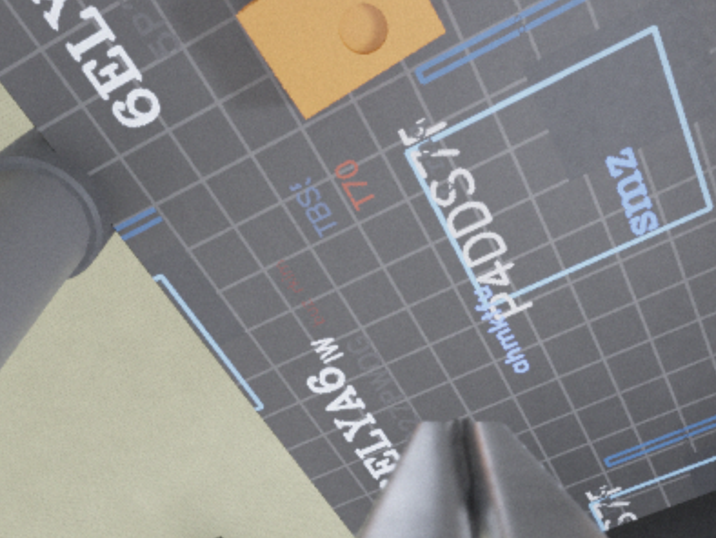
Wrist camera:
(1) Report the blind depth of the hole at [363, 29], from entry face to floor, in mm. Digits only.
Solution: 7
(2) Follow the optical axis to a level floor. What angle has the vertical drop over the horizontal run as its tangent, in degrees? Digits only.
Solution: 62
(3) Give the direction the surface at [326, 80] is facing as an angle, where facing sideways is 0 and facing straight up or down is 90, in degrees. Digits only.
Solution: 90
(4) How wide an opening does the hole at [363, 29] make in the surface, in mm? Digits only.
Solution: 27
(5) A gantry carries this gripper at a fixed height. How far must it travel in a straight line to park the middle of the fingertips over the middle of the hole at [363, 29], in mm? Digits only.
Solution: 19
